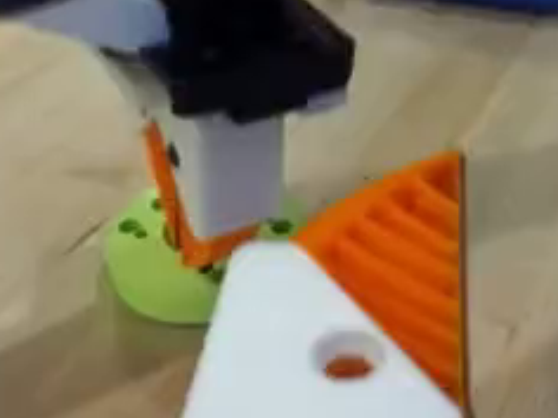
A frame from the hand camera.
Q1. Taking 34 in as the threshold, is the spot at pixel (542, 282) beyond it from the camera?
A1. No

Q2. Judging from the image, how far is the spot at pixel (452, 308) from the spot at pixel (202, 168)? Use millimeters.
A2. 157 mm

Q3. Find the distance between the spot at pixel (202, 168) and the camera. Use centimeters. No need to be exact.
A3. 30 cm

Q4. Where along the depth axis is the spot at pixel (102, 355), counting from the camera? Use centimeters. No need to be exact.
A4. 39 cm

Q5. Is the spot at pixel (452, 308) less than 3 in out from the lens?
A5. No

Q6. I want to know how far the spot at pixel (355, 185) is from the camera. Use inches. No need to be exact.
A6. 18 in

